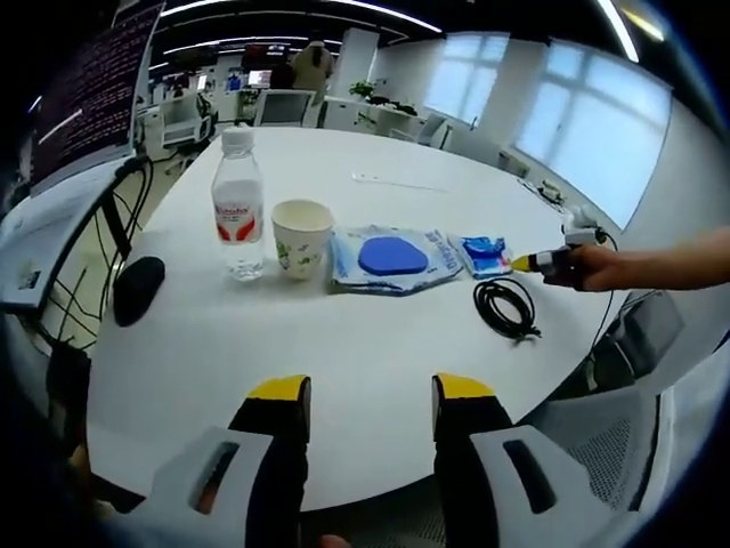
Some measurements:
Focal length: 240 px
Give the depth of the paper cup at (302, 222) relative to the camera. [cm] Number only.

26.3

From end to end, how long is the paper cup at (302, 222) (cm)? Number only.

9.4

